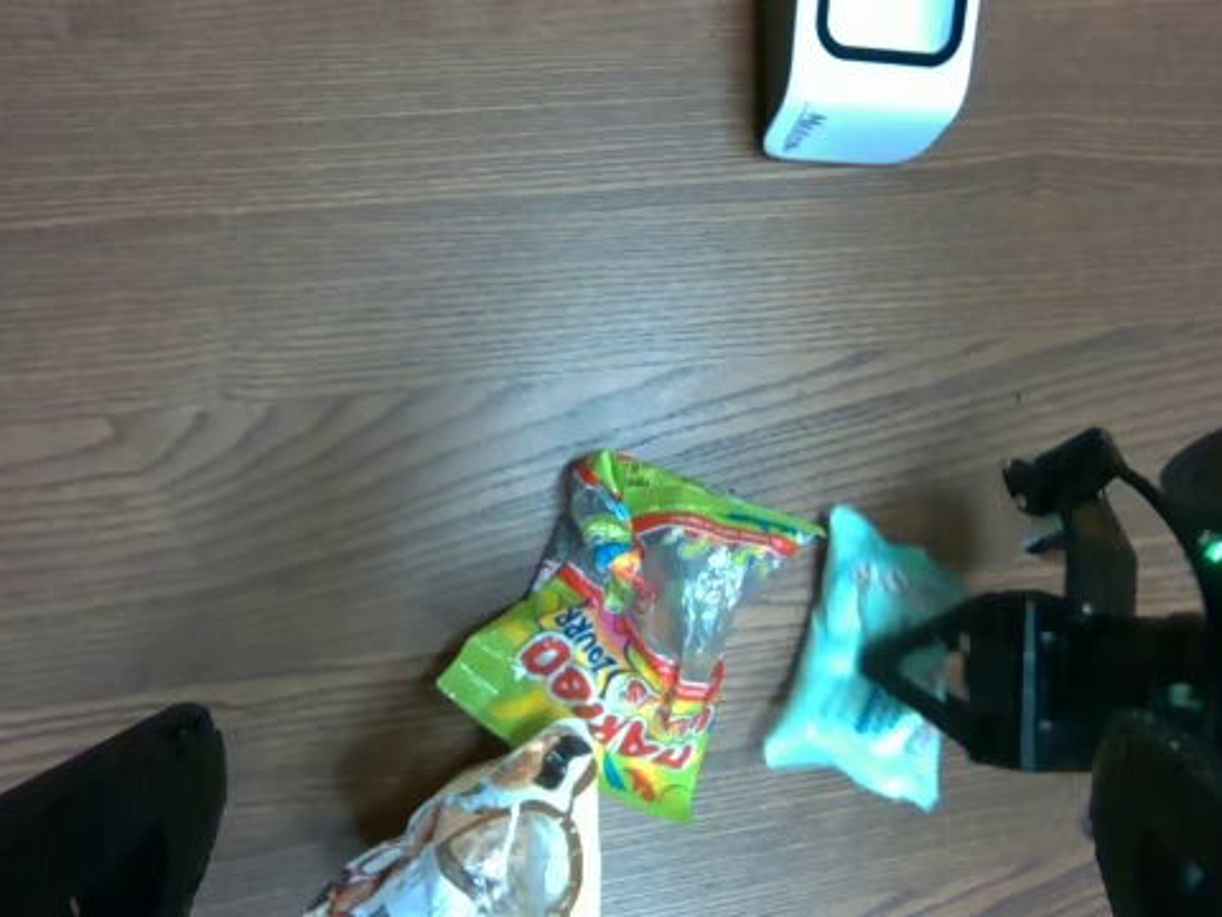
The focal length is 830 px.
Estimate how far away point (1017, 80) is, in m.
0.467
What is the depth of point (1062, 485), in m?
0.341
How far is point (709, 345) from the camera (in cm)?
42.5
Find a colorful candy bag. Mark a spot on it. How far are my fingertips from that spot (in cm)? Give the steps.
Where the fingertips would meet: at (640, 754), depth ≈ 9.5 cm
Colorful candy bag: at (602, 650), depth ≈ 36.7 cm
Forward = object depth − fingertip depth = 36.7 − 9.5 = 27.2 cm
Right of the fingertips ≈ -2.0 cm
Down from the fingertips ≈ 5.0 cm
Total distance = √(forward² + right² + down²) = √(27.2² + (-2.0)² + 5.0²) = 27.7 cm
